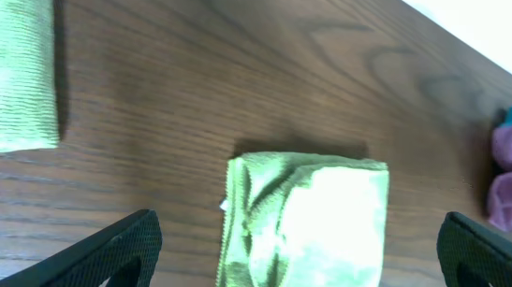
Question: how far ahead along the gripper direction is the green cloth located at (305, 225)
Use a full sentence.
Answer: Ignoring sideways offset, the green cloth located at (305, 225) is ahead of the fingertips along the gripper's pointing direction by 10.3cm.

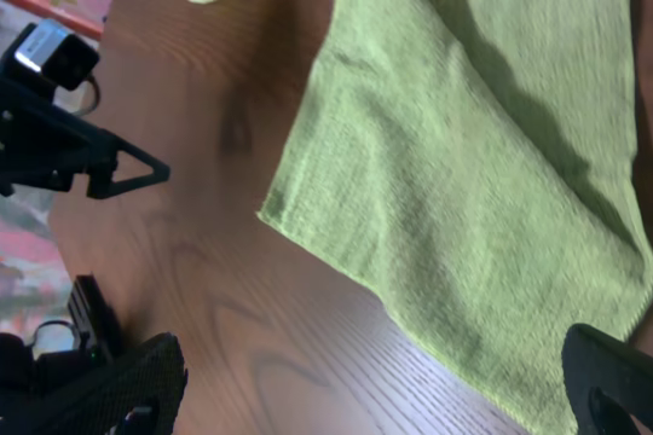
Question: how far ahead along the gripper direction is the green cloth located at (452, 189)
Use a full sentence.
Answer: Ignoring sideways offset, the green cloth located at (452, 189) is ahead of the fingertips along the gripper's pointing direction by 17.2cm.

